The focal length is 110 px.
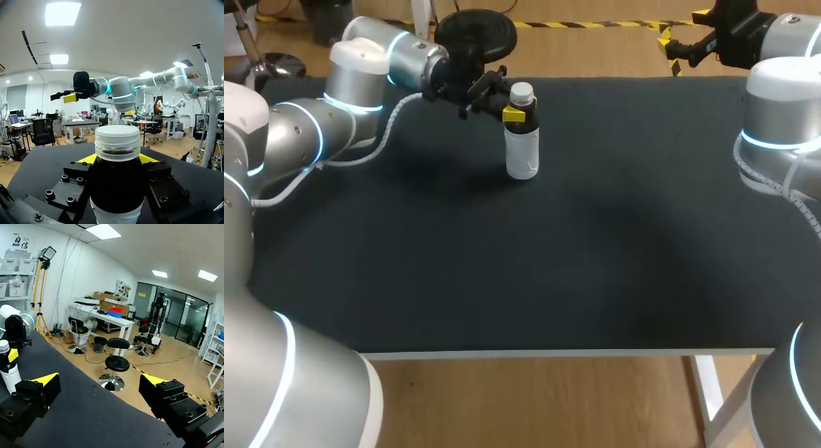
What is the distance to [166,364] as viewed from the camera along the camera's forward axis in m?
2.20

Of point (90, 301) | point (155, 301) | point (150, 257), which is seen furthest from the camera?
point (155, 301)

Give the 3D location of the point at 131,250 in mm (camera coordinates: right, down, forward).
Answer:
(556, -2214, 2260)

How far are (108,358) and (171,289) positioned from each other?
14.223ft

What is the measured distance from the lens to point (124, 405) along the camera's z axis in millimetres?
353

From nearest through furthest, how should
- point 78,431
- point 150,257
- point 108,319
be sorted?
point 78,431, point 108,319, point 150,257

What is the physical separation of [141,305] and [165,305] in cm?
256.1

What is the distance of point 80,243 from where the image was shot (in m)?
1.99

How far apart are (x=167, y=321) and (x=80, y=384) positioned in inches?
189.68

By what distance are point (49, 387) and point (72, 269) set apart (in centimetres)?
282.1

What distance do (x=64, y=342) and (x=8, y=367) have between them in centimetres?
216.7

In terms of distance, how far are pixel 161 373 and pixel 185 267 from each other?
2711mm

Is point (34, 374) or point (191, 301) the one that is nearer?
point (34, 374)

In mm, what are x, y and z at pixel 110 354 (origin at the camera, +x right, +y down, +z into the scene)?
(-29, 355, 2190)

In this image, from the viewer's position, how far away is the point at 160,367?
2.06 meters

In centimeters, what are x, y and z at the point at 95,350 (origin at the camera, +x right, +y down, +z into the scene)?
(-33.1, 28.0, 216.2)

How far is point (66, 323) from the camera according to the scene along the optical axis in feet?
9.02

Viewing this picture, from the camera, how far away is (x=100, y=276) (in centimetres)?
301.1

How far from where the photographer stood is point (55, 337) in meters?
2.37

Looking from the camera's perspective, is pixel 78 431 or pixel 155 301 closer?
pixel 78 431

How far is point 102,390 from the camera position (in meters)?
0.41

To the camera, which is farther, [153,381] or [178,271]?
[178,271]

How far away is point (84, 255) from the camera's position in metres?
2.26
